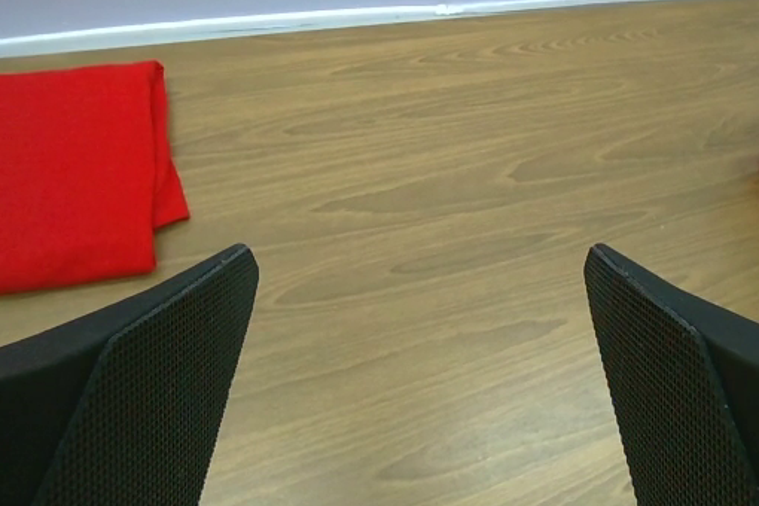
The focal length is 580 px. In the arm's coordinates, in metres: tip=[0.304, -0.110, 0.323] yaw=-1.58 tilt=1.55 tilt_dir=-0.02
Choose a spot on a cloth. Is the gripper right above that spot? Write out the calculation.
Cloth: at (69, 173)
Going straight down, the gripper lands at: (355, 495)
Error right in the picture ≈ -0.246 m
Error up in the picture ≈ 0.216 m
Picture right, in the arm's axes = (cos(yaw), sin(yaw)) = (cos(-1.58), sin(-1.58)) = (-0.009, -1.000)
Picture up, in the arm's axes = (-sin(yaw), cos(yaw)) = (1.000, -0.009)
Move = error right * picture right + error up * picture up = -0.246 * (-0.009, -1.000) + 0.216 * (1.000, -0.009) = (0.218, 0.244) m
Target = tip + move = (0.304, -0.110) + (0.218, 0.244) = (0.522, 0.134) m
Distance to move = sqrt(0.218^2 + 0.244^2) = 0.327 m
Lined up (within 0.02 m)? 0.327 >= 0.02, so no
